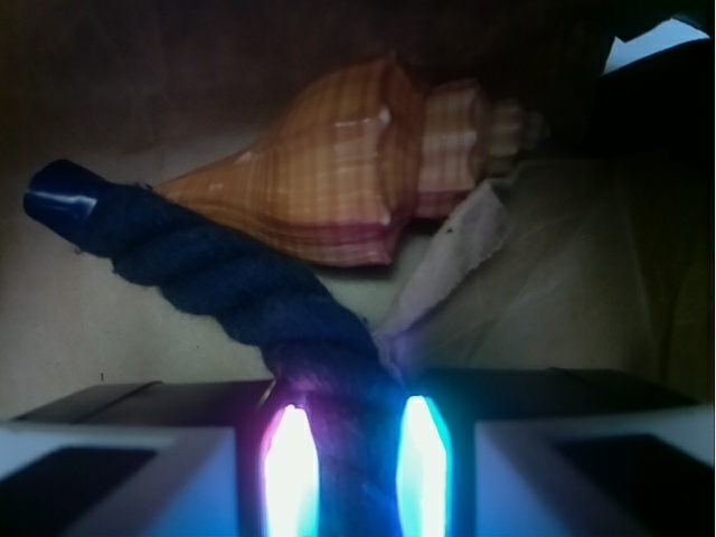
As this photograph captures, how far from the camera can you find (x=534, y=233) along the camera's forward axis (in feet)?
0.208

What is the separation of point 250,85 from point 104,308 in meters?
0.049

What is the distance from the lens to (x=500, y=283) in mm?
64

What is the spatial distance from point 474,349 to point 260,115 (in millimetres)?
57

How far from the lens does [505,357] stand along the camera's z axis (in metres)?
0.063

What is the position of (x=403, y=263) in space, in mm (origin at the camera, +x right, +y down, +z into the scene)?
(11, -2, 66)

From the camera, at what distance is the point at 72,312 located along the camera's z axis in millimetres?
68

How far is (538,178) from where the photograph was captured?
6.3cm

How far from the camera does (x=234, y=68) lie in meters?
0.063

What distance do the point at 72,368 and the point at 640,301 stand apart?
0.342 feet

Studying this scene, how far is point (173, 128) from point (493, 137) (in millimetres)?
57

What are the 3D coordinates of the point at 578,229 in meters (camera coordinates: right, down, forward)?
(0.042, -0.008, 0.063)

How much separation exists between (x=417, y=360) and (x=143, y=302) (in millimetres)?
51

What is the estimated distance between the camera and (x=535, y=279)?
6.3 centimetres

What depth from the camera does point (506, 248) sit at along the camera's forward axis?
0.063 meters

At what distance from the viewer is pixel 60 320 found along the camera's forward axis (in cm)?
6.7

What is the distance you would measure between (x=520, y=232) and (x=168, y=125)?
6.7 cm

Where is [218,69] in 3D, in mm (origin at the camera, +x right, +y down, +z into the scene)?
(-21, -36, 63)
